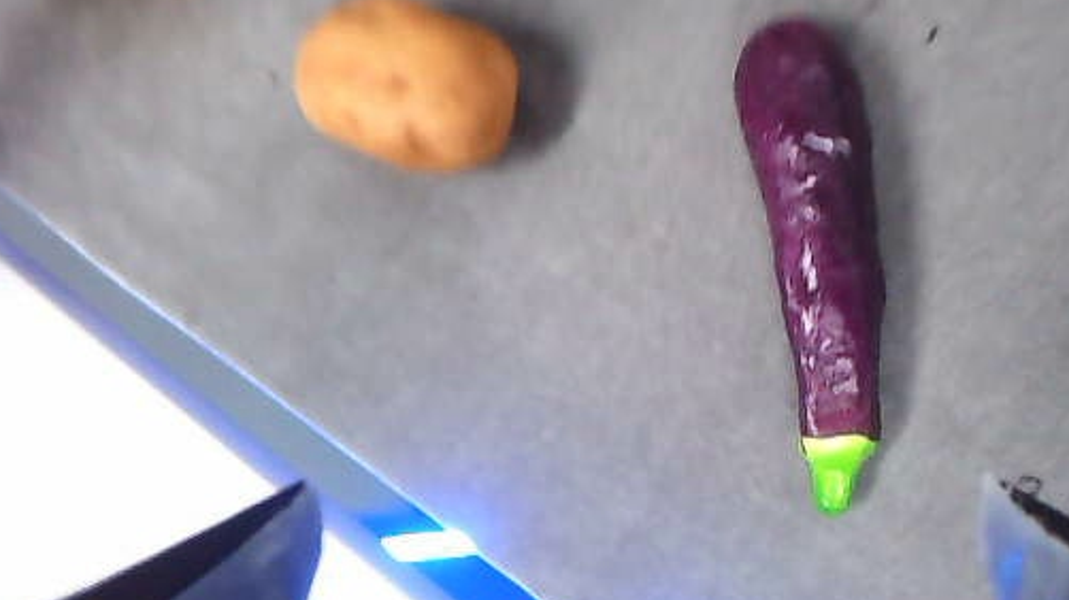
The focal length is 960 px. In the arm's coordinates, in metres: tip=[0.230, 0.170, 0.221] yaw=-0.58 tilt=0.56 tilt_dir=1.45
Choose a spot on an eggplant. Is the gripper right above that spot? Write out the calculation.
Eggplant: at (801, 109)
Spot straight below the gripper: (816, 471)
Error right in the image ≈ -0.002 m
Error up in the image ≈ 0.118 m
Image right, in the arm's axes = (cos(yaw), sin(yaw)) = (cos(-0.58), sin(-0.58)) = (0.836, -0.548)
Image up, in the arm's axes = (-sin(yaw), cos(yaw)) = (0.548, 0.836)
Move = error right * image right + error up * image up = -0.002 * (0.836, -0.548) + 0.118 * (0.548, 0.836) = (0.063, 0.100) m
New position = tip + move = (0.230, 0.170) + (0.063, 0.100) = (0.293, 0.270) m
Distance to move = sqrt(0.063^2 + 0.100^2) = 0.118 m
Lined up (within 0.02 m)? 0.118 >= 0.02, so no
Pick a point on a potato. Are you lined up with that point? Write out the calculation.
Potato: at (403, 79)
Spot straight below the gripper: (816, 471)
Error right in the image ≈ -0.140 m
Error up in the image ≈ 0.135 m
Image right, in the arm's axes = (cos(yaw), sin(yaw)) = (cos(-0.58), sin(-0.58)) = (0.836, -0.548)
Image up, in the arm's axes = (-sin(yaw), cos(yaw)) = (0.548, 0.836)
Move = error right * image right + error up * image up = -0.140 * (0.836, -0.548) + 0.135 * (0.548, 0.836) = (-0.043, 0.190) m
New position = tip + move = (0.230, 0.170) + (-0.043, 0.190) = (0.187, 0.360) m
Distance to move = sqrt((-0.043)^2 + 0.190^2) = 0.195 m
Lined up (within 0.02 m)? 0.195 >= 0.02, so no
